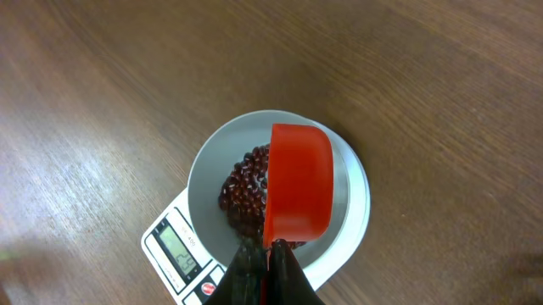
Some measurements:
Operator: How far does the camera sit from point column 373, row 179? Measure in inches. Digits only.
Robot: 10.2
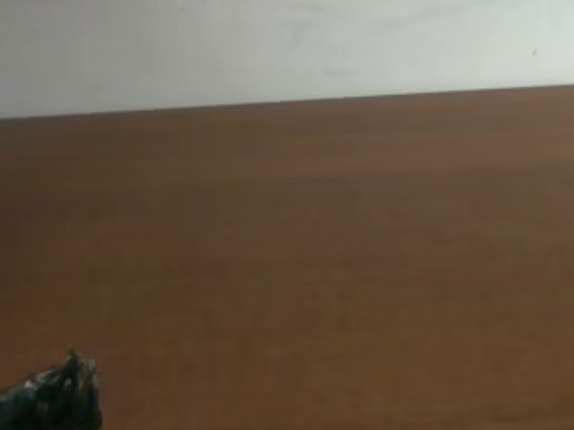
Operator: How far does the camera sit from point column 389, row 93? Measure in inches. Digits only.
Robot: 24.3
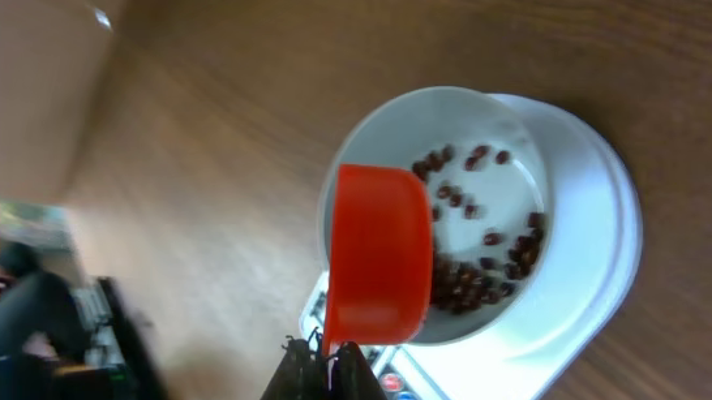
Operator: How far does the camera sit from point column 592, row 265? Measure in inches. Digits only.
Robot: 7.6
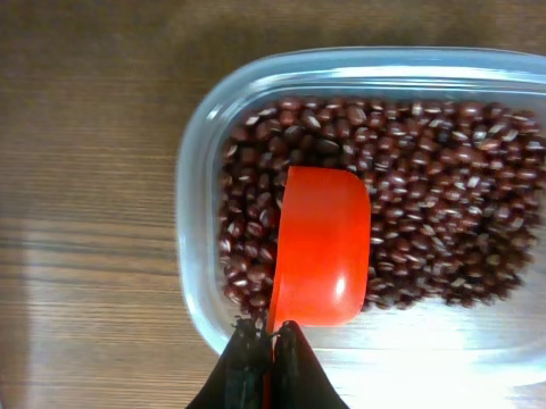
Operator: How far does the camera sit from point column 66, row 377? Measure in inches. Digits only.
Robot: 8.8
